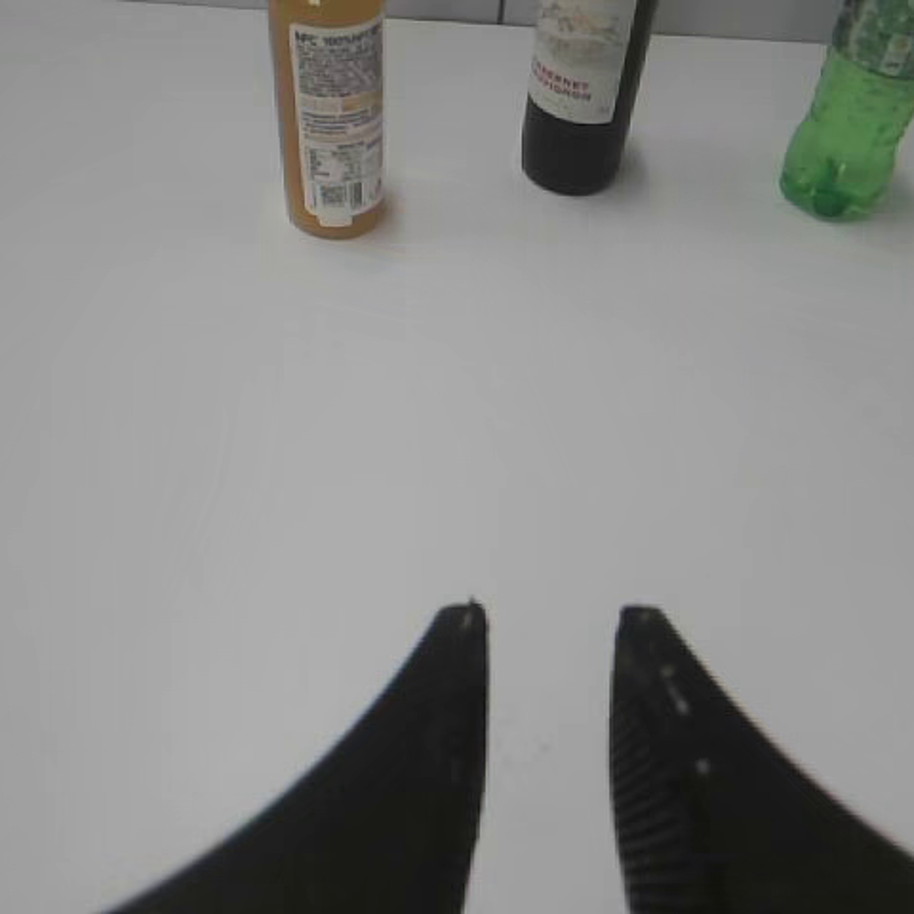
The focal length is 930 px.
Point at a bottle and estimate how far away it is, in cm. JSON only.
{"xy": [890, 48], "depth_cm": 47.2}
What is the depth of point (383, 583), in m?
0.36
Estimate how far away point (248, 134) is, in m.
0.53
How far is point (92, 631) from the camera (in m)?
0.33
